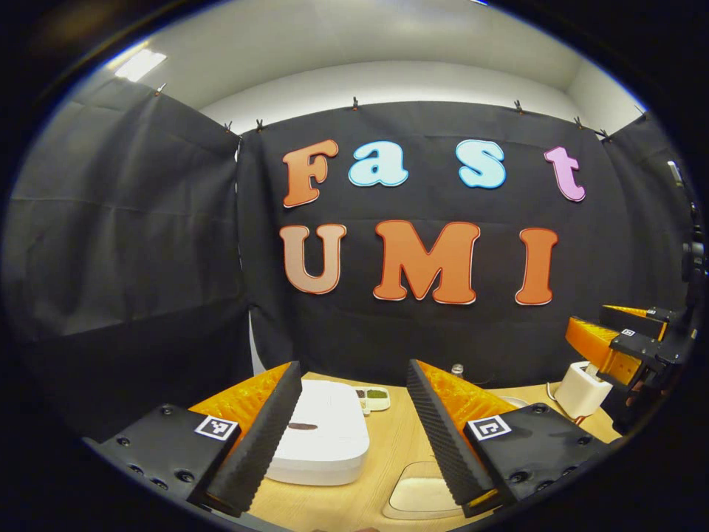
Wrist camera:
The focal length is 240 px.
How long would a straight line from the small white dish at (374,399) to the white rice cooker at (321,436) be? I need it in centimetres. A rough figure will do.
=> About 30 centimetres.
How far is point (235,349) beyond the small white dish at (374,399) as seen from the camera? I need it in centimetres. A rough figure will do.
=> About 33 centimetres.
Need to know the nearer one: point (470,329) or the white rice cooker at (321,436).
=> The white rice cooker at (321,436).
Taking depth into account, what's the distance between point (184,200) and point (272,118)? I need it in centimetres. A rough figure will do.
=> About 82 centimetres.
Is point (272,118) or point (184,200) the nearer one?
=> Point (184,200).
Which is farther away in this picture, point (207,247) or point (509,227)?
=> Point (207,247).
